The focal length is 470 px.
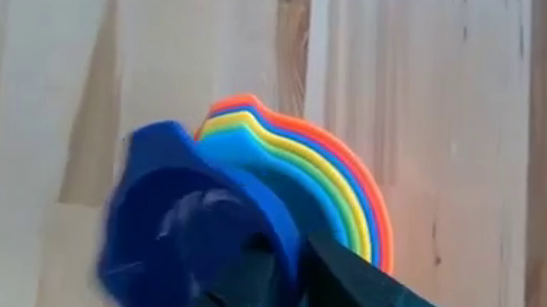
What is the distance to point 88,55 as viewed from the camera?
0.794ft

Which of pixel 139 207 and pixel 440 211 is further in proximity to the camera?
pixel 440 211

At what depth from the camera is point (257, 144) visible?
0.454 ft

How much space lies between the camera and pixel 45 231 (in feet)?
0.765

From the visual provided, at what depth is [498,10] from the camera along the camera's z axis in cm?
19.3

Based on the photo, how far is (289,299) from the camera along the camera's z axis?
0.094m

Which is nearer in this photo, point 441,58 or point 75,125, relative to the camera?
point 441,58

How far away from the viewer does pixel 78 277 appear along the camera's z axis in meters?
0.224

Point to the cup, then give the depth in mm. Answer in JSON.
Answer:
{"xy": [170, 218], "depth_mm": 117}

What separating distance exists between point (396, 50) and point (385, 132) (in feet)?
0.115

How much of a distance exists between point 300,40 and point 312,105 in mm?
30

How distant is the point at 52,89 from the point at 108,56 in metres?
0.037

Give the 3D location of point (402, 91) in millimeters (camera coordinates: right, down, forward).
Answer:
(53, -26, 198)

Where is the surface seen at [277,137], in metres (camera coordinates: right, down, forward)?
(0.001, -0.005, 0.141)

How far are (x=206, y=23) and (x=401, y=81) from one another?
96 millimetres

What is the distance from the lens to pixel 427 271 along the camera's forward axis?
185 mm

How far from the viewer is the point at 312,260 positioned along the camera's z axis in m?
0.094

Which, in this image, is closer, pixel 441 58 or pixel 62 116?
pixel 441 58
